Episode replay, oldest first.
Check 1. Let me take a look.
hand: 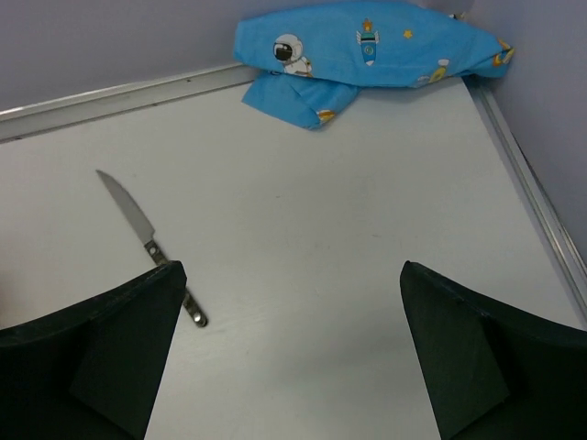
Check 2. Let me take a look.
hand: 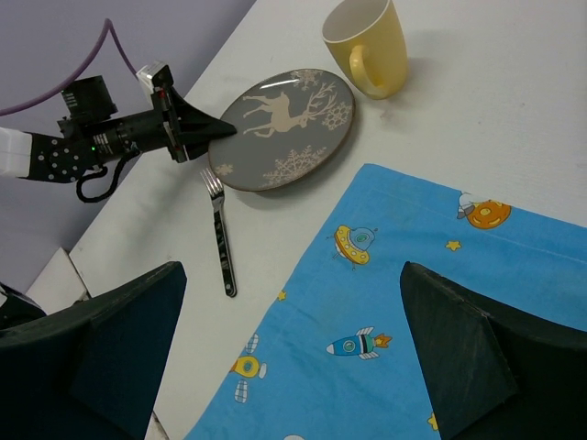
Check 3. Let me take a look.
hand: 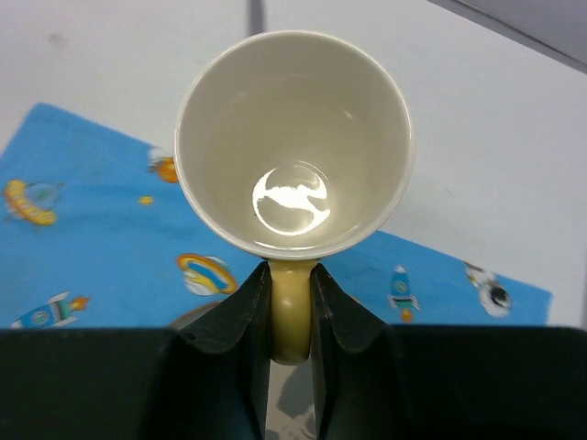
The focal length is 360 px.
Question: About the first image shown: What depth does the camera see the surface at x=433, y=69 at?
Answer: The surface at x=433, y=69 sits about 42.4 cm away.

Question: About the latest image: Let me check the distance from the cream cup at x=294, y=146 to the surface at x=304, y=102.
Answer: roughly 2.4 cm

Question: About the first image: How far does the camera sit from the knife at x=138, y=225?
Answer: Somewhere near 41.2 cm.

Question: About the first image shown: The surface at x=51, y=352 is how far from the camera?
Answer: The surface at x=51, y=352 sits about 6.9 cm away.

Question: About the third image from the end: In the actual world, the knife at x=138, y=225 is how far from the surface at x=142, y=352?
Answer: Around 33.0 cm.

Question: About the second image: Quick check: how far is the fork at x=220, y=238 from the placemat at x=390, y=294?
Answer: Just about 24.0 cm.

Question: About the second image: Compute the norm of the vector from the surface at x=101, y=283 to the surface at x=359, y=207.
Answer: approx 45.0 cm

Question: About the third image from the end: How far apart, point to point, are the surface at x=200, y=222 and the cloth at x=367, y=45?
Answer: My estimate is 28.8 cm.

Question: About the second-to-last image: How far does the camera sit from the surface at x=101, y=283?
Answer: It's roughly 59.1 cm from the lens.

